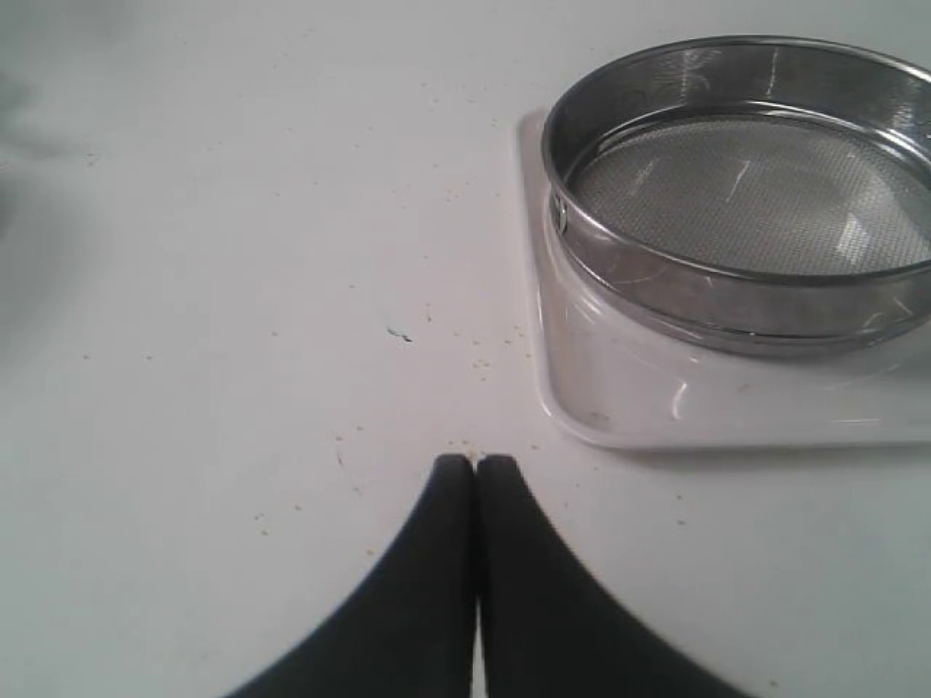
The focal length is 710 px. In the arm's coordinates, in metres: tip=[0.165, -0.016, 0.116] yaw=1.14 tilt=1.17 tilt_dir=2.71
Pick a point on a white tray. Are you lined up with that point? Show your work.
White tray: pixel (640, 409)
Going straight down, the gripper lands: below the image
Offset right in the image ≈ 0.072 m
Offset up in the image ≈ 0.119 m
Image right, in the arm's axes = (cos(yaw), sin(yaw)) = (cos(1.14), sin(1.14)) = (0.418, 0.909)
Image up, in the arm's axes = (-sin(yaw), cos(yaw)) = (-0.909, 0.418)
Move = offset right × image right + offset up × image up = 0.072 × (0.418, 0.909) + 0.119 × (-0.909, 0.418) = (-0.078, 0.115) m
Target = tip + move = (0.165, -0.016) + (-0.078, 0.115) = (0.087, 0.099) m
Distance to move = √((-0.078)² + 0.115²) = 0.139 m
Lined up (within 0.02 m)? 0.139 ≥ 0.02, so no
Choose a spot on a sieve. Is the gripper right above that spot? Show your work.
Sieve: pixel (749, 191)
Going straight down, the gripper lands: below the image
Offset right in the image ≈ 0.153 m
Offset up in the image ≈ 0.259 m
Image right, in the arm's axes = (cos(yaw), sin(yaw)) = (cos(1.14), sin(1.14)) = (0.418, 0.909)
Image up, in the arm's axes = (-sin(yaw), cos(yaw)) = (-0.909, 0.418)
Move = offset right × image right + offset up × image up = 0.153 × (0.418, 0.909) + 0.259 × (-0.909, 0.418) = (-0.171, 0.247) m
Target = tip + move = (0.165, -0.016) + (-0.171, 0.247) = (-0.006, 0.231) m
Distance to move = √((-0.171)² + 0.247²) = 0.300 m
Lined up (within 0.02 m)? 0.300 ≥ 0.02, so no
